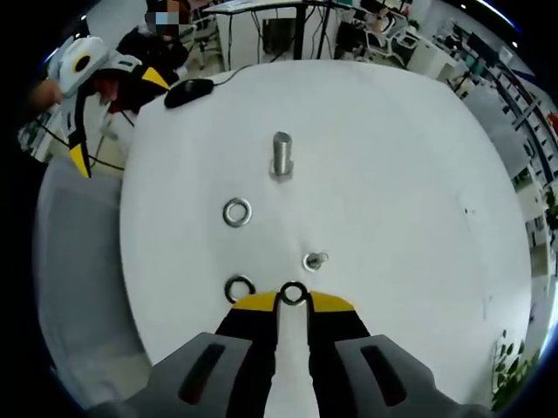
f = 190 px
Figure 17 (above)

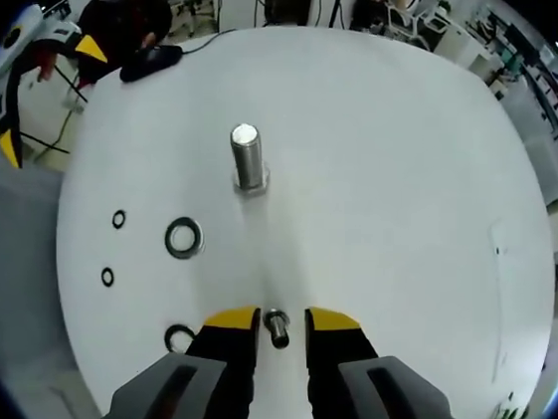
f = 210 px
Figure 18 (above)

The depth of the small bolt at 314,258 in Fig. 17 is 19 cm.
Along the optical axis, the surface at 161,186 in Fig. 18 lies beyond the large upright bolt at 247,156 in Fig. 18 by 5 cm.
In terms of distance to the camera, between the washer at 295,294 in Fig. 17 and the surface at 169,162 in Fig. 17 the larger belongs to the surface at 169,162 in Fig. 17.
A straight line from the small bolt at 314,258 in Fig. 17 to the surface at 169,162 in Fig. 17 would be 25 cm long.
